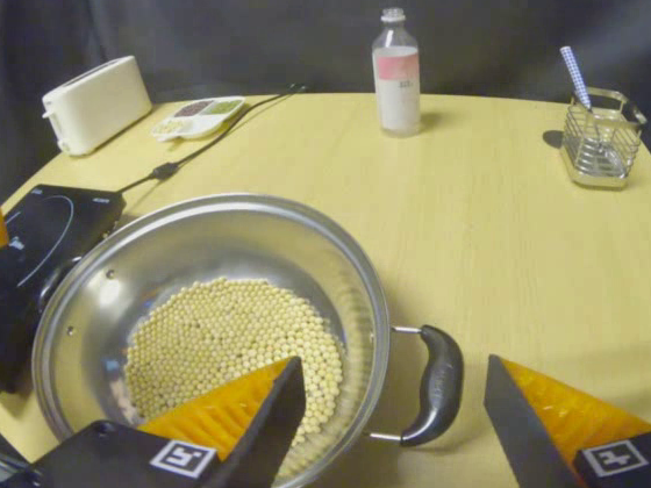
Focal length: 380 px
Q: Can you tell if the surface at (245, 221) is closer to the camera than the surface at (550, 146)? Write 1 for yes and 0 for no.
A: 1
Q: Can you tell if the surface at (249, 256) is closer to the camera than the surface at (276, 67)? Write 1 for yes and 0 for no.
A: 1
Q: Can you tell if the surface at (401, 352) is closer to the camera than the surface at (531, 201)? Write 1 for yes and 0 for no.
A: 1
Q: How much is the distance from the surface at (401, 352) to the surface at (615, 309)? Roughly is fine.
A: around 18 cm
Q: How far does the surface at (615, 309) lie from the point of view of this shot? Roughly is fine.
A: around 23 cm
